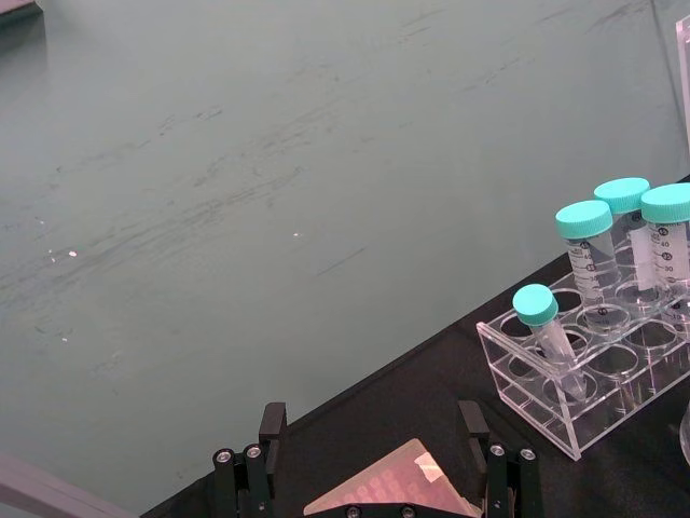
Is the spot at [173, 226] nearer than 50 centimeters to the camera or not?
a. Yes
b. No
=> b
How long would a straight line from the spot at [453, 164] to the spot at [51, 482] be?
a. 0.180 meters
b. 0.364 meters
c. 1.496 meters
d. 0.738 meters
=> d
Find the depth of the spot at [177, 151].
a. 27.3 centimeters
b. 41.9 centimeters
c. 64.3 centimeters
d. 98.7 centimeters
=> c
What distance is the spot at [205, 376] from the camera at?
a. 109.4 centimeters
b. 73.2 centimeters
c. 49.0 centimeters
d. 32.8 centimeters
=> b
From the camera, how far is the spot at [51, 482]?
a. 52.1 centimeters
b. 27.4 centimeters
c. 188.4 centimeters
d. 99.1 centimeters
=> b
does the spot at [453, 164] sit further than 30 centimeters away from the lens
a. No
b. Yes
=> b
